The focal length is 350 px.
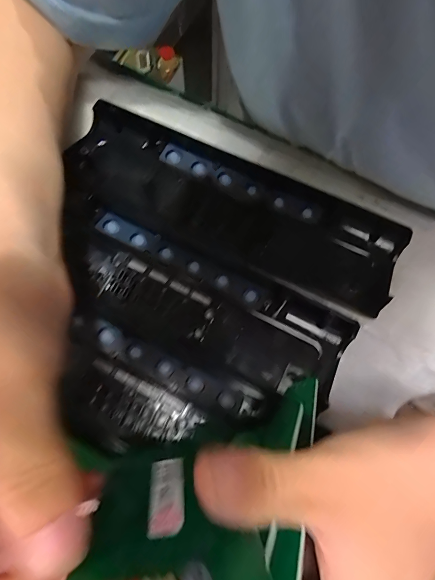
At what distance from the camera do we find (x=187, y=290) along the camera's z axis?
0.243 metres

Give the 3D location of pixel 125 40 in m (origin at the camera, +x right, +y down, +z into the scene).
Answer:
(-0.070, -0.190, 0.268)

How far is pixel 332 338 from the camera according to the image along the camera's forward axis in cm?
23.0

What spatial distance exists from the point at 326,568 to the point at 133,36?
33.6 cm

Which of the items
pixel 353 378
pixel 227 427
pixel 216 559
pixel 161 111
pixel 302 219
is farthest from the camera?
pixel 161 111

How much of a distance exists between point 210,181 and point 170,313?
10.4 cm

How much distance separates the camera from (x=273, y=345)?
0.234 m

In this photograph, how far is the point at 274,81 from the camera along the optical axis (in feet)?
0.764

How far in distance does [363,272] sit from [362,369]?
66 millimetres

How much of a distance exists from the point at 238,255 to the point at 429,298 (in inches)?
5.30

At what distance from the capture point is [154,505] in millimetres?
126

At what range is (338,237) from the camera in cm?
25.2

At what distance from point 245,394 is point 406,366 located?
107mm

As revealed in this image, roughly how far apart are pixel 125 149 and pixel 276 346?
7.52 inches

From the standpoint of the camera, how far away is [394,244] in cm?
24.2

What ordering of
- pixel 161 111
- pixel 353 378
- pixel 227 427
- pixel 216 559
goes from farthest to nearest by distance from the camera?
pixel 161 111 > pixel 353 378 > pixel 227 427 > pixel 216 559

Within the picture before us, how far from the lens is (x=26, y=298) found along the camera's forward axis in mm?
109

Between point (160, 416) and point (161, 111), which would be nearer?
point (160, 416)

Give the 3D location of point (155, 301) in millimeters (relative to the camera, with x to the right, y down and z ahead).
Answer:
(-43, 8, 241)

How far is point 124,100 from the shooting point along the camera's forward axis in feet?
0.958

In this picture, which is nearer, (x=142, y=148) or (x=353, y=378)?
(x=353, y=378)

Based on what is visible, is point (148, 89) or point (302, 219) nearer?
point (302, 219)

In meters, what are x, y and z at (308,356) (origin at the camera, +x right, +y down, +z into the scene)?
(0.059, 0.043, 0.230)
